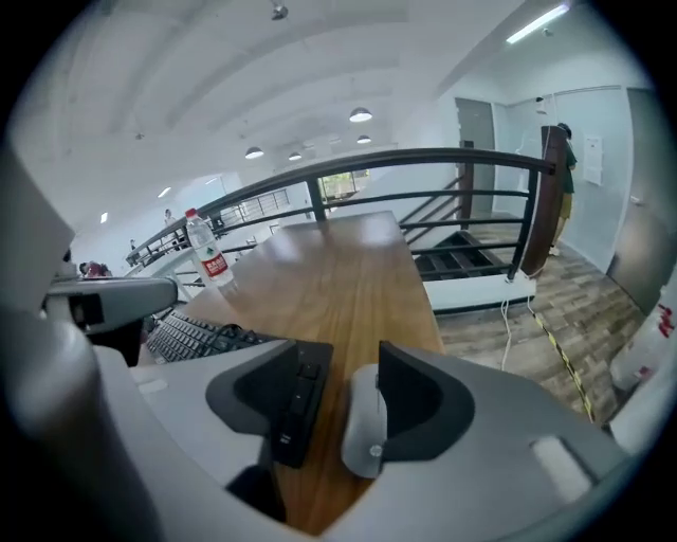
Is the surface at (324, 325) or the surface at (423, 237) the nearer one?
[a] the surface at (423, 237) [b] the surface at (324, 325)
[b] the surface at (324, 325)
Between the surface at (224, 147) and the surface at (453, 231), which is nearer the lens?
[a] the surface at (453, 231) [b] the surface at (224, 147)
[a] the surface at (453, 231)
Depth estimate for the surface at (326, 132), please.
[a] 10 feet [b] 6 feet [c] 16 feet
[c] 16 feet
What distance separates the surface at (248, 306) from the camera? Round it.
1 foot
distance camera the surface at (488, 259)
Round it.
4 feet
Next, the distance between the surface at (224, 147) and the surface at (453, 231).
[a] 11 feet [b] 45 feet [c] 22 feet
[c] 22 feet
